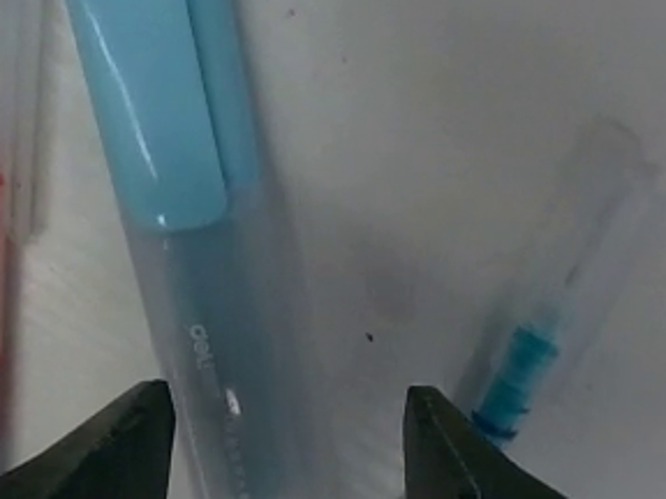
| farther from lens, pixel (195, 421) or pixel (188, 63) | pixel (195, 421) |
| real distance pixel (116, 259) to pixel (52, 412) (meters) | 0.034 |
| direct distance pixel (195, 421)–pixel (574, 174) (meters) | 0.081 |
